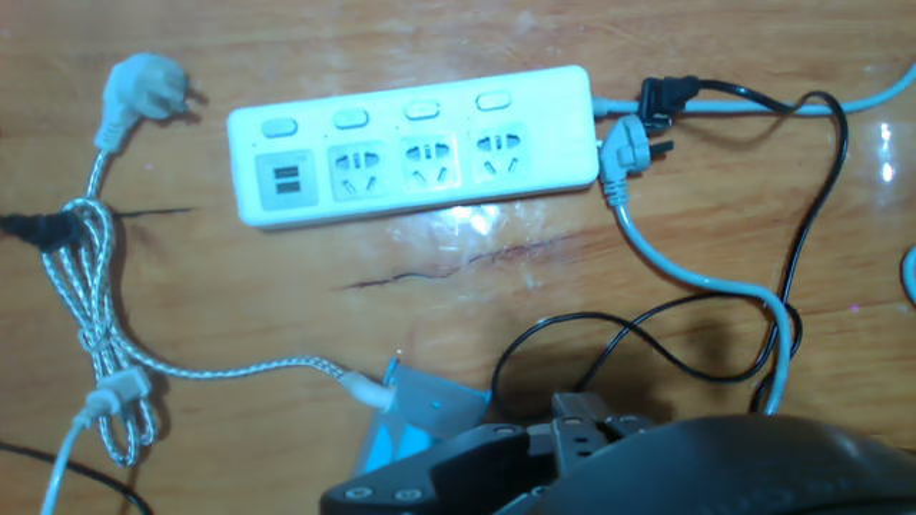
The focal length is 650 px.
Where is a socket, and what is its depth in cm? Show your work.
Location: (427, 150)
Opposite edges: (403, 165), (457, 160)
Apparent span = sqrt((457 - 403)**2 + (165 - 160)**2) = 54 px
True span ~ 3.2 cm
Distance = focal length * true span / apparent span = 650 * 3.2 / 54 = 38.5 cm
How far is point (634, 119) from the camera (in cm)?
38.1
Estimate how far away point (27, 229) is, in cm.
36.0
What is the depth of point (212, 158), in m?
0.411
